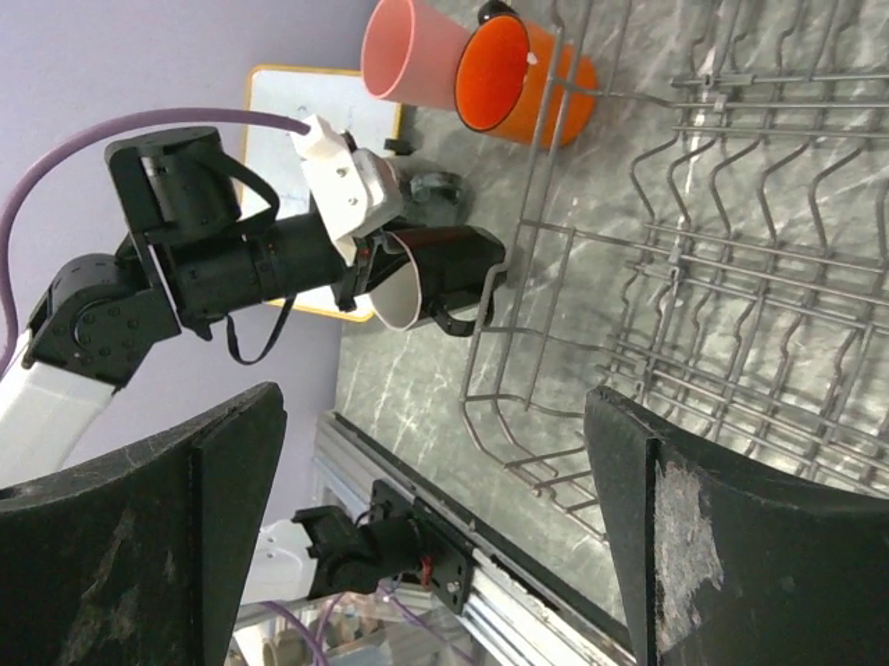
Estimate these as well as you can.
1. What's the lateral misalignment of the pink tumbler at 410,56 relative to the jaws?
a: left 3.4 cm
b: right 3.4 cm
a
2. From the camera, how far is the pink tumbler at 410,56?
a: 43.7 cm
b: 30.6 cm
a
